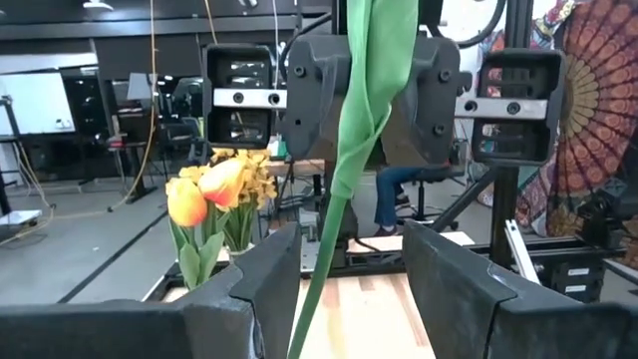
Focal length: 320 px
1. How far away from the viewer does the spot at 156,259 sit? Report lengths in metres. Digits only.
2.7
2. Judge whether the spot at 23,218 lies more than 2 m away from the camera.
Yes.
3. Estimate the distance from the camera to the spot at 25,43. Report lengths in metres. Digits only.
4.2
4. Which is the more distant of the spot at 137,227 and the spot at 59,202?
spot at 59,202
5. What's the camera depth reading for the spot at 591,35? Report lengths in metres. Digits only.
2.1
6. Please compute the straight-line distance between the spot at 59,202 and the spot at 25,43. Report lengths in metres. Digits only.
2.1
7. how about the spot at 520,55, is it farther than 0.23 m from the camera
No.
